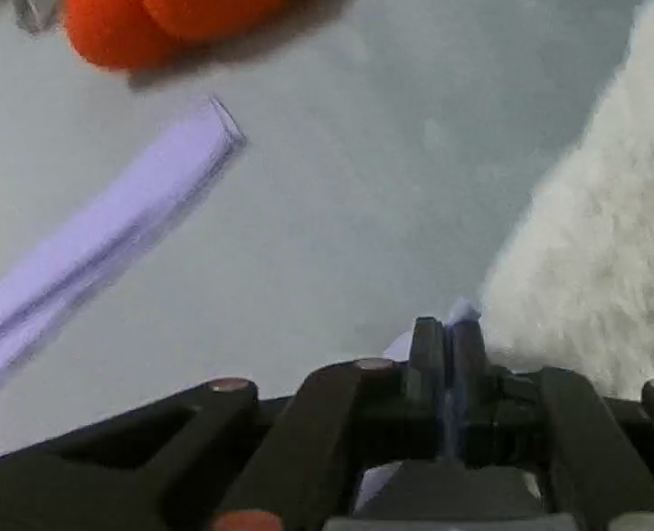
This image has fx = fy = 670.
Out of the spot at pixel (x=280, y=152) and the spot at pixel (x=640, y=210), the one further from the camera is the spot at pixel (x=280, y=152).
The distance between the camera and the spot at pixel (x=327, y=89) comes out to 40 cm.
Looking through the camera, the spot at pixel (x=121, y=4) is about 47 cm away.
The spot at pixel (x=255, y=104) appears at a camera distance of 43 cm.
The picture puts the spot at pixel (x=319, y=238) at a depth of 33 cm.
